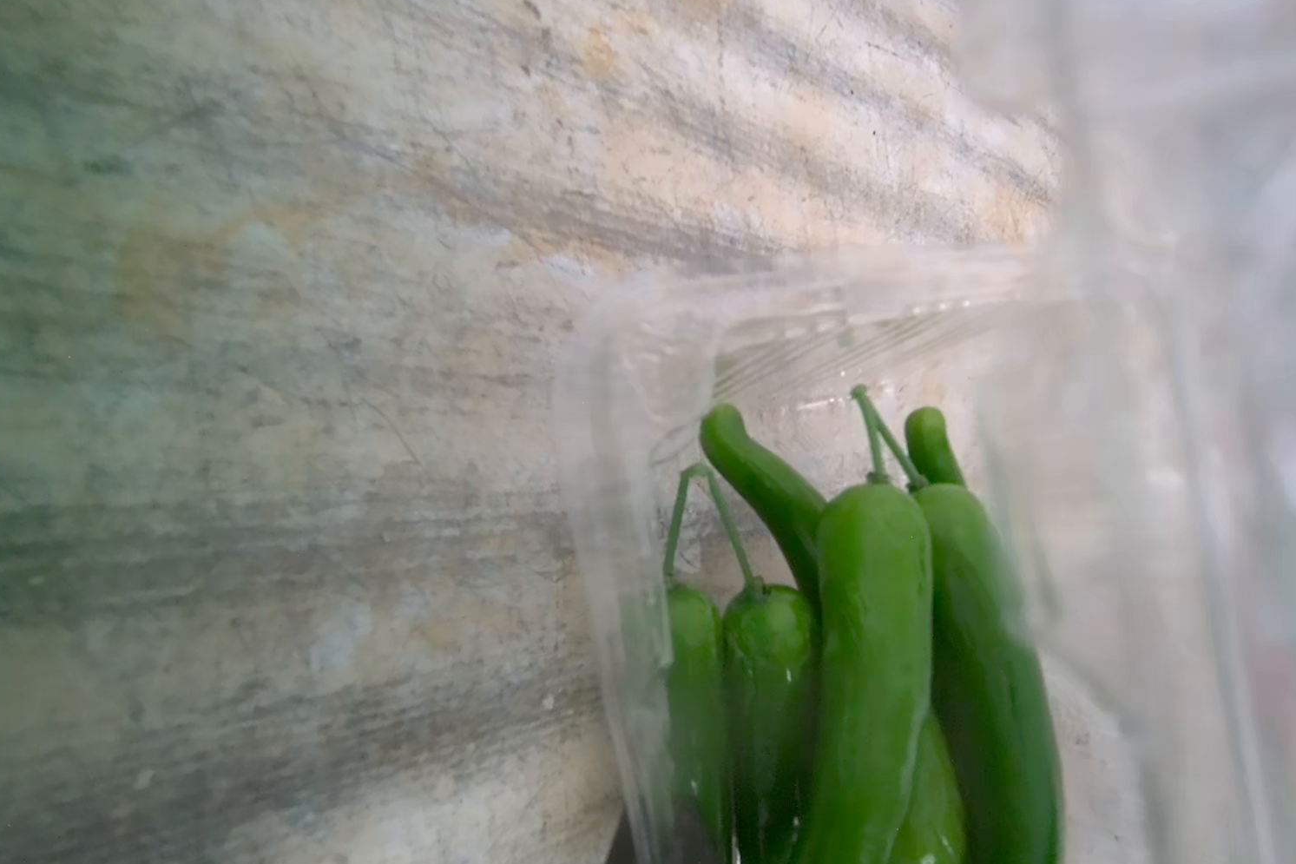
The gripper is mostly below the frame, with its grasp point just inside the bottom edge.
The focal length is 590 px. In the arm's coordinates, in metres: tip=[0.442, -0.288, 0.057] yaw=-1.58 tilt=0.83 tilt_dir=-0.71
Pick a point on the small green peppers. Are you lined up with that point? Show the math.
Small green peppers: pixel (865, 716)
Where the gripper would land if lowered vertically: (551, 763)
Error right in the image ≈ 0.017 m
Error up in the image ≈ 0.019 m
Image right, in the arm's axes = (cos(yaw), sin(yaw)) = (cos(-1.58), sin(-1.58)) = (-0.009, -1.000)
Image up, in the arm's axes = (-sin(yaw), cos(yaw)) = (1.000, -0.009)
Move = error right · image right + error up · image up = 0.017 · (-0.009, -1.000) + 0.019 · (1.000, -0.009) = (0.019, -0.017) m
Goal = tip + move = (0.442, -0.288) + (0.019, -0.017) = (0.461, -0.305) m
Length of the move = √(0.019² + (-0.017)²) = 0.025 m
Lined up (within 0.02 m)? 0.025 ≥ 0.02, so no
